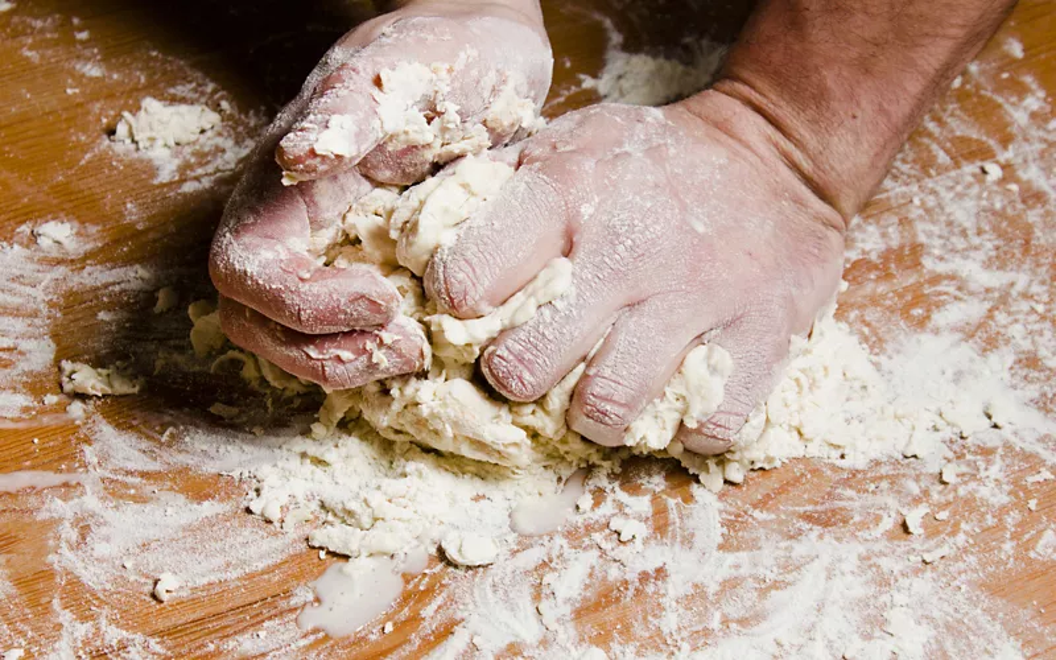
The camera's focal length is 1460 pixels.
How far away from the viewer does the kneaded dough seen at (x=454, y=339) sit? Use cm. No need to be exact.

40 centimetres, roughly.

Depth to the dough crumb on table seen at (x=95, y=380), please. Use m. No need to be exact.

Roughly 0.44 metres from the viewpoint.

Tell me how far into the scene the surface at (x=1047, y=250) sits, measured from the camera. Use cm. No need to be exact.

48 centimetres or so.

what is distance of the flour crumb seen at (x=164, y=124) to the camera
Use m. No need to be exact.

Roughly 0.50 metres from the viewpoint.

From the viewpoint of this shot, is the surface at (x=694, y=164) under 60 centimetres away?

Yes.

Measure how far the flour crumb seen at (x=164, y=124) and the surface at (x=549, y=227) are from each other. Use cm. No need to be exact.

It's about 16 centimetres.

